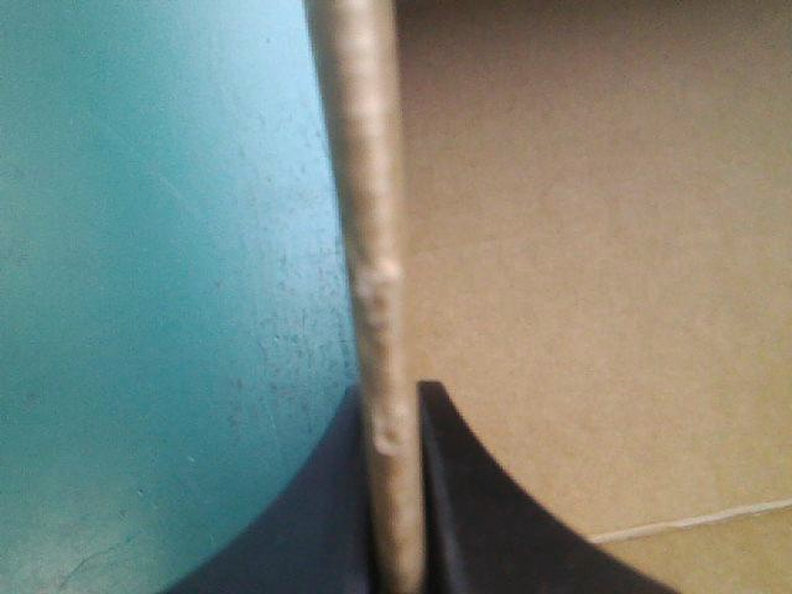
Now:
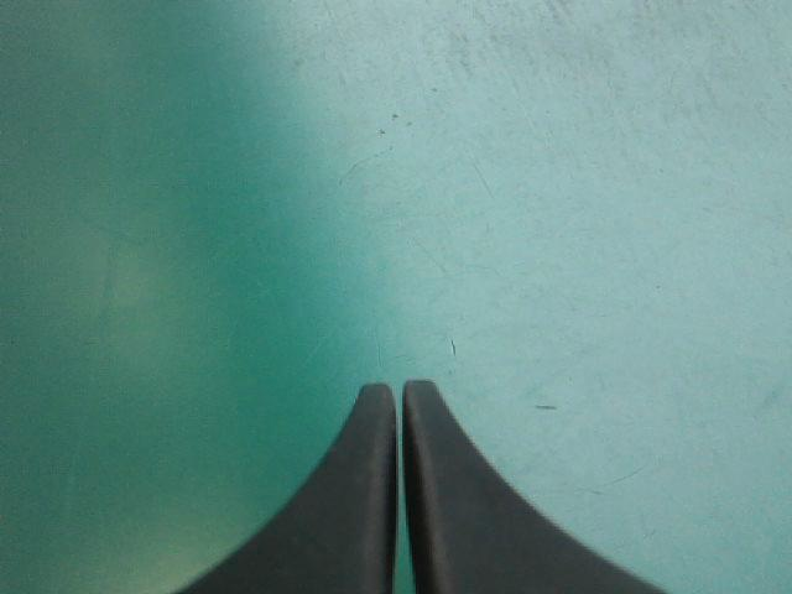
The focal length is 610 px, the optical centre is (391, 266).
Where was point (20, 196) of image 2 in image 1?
out of view
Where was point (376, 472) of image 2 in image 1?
on the gripper
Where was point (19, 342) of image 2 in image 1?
out of view
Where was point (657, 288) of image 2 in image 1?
out of view
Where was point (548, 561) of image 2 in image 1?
on the gripper
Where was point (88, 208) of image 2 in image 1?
out of view
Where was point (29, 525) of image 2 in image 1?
out of view
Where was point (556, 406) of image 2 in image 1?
out of view
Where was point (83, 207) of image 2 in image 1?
out of view
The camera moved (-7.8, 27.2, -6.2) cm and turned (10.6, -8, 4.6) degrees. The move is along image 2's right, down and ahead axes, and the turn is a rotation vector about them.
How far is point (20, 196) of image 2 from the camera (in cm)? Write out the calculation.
In image 1: out of view, so can't triangulate
Depth: about 35.4 cm
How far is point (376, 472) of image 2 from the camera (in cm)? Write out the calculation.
In image 1: it moves with the camera, so can't triangulate
Depth: about 8.4 cm
